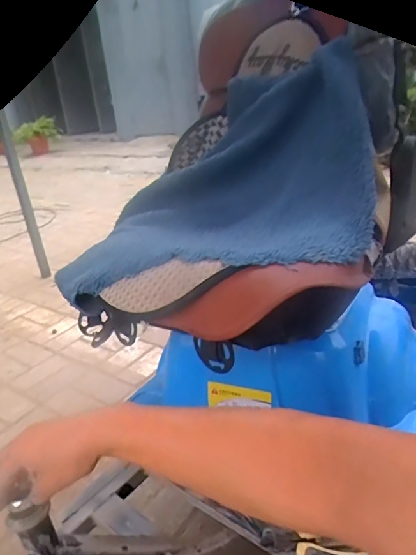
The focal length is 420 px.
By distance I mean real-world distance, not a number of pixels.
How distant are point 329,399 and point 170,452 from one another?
13.29 inches

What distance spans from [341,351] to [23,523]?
0.45 metres

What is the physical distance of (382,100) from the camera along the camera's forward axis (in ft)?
2.00

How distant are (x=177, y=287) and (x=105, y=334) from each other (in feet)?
0.49

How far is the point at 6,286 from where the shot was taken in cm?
206.7

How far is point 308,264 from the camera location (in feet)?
1.48

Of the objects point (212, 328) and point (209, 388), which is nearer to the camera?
point (212, 328)

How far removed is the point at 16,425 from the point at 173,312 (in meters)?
0.89

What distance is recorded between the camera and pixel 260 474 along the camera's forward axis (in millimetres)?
336

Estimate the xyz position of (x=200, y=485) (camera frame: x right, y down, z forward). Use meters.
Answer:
(-0.007, 0.179, 0.362)

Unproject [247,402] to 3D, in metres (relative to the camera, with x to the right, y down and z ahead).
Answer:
(0.061, 0.194, 0.650)

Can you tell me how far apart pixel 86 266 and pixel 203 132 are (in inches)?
14.62

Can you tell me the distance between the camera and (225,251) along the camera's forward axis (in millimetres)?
491

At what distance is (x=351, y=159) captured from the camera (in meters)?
0.55

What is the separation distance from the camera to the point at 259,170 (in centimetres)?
68.1

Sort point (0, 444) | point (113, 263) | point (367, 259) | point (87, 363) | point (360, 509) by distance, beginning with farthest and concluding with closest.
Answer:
point (87, 363)
point (0, 444)
point (113, 263)
point (367, 259)
point (360, 509)

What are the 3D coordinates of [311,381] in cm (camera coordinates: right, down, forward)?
(15.5, 15.6, 62.9)

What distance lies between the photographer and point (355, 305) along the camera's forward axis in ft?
2.44

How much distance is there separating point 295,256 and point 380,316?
377mm

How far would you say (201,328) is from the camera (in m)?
0.47

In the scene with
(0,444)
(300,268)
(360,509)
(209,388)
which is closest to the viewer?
(360,509)

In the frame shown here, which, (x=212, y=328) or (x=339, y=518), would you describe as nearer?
(x=339, y=518)
